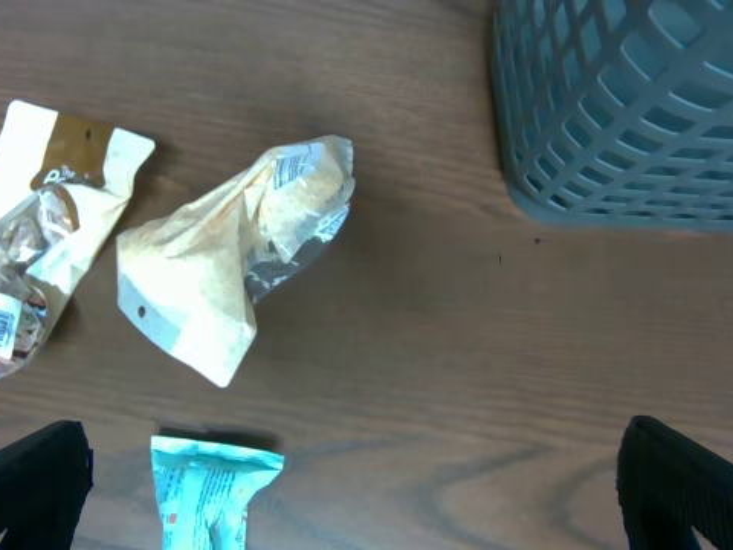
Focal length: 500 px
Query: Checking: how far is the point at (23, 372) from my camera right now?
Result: I'd estimate 32.1 centimetres.
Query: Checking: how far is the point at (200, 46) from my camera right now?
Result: I'd estimate 43.0 centimetres.
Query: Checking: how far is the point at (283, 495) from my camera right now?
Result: I'd estimate 32.7 centimetres.
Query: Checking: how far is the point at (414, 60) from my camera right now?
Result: I'd estimate 46.4 centimetres.
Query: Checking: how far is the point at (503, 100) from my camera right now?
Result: I'd estimate 42.0 centimetres.
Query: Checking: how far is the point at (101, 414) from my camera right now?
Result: I'd estimate 32.2 centimetres.
